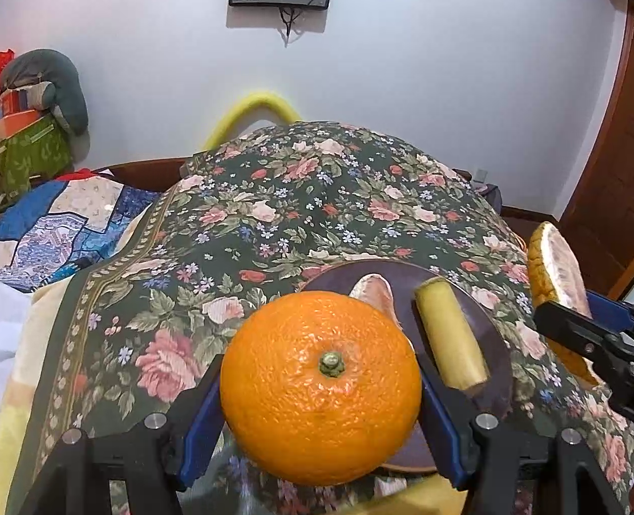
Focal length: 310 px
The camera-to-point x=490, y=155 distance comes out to 1540 mm.
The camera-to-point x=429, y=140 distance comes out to 1466 mm.
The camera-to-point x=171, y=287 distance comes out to 253 mm.
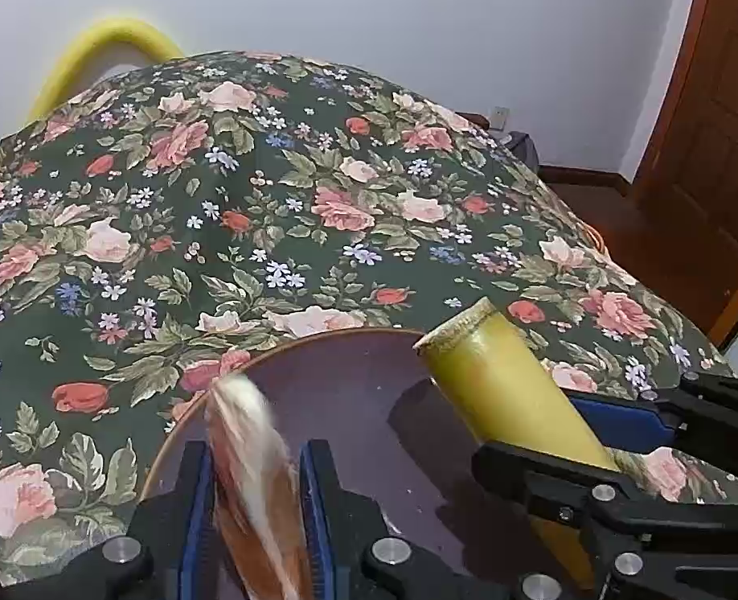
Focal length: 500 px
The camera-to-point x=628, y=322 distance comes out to 311 mm.
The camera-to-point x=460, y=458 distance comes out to 196 mm.
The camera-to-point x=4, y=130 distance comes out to 1021 mm.
